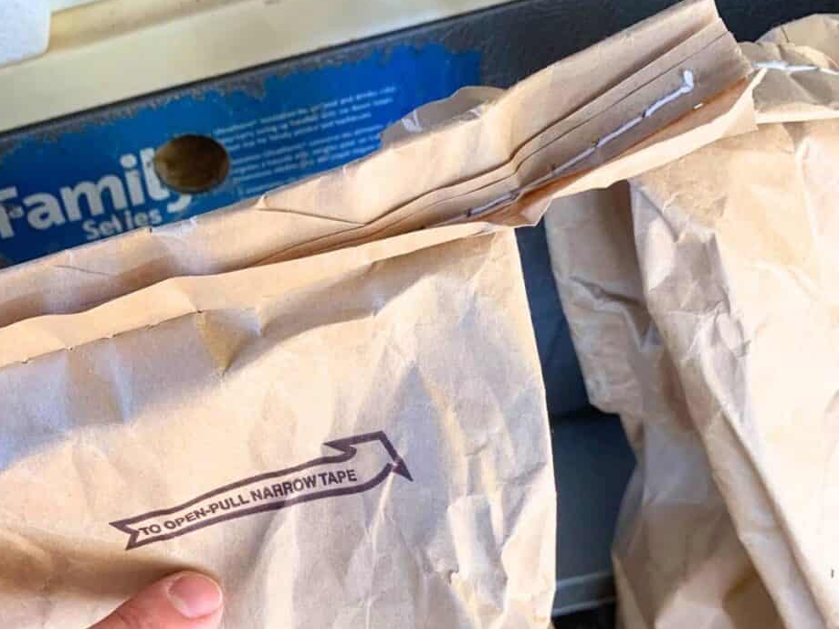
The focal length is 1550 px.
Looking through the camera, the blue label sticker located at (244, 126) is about 0.54m away.
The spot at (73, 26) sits 0.52m from the camera.
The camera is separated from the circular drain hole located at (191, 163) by 0.57m.
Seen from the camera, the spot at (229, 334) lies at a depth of 0.44m.
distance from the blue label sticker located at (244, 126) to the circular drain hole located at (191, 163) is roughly 0.04m
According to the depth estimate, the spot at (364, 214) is 0.43m from the camera.
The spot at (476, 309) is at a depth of 0.44m.
